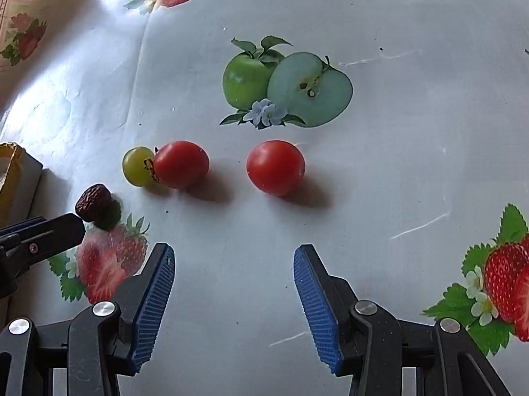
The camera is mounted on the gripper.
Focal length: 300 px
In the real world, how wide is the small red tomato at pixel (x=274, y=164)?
About 0.030 m
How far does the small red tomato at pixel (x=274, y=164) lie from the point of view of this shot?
About 0.154 m
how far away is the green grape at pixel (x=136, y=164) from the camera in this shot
About 0.190 m
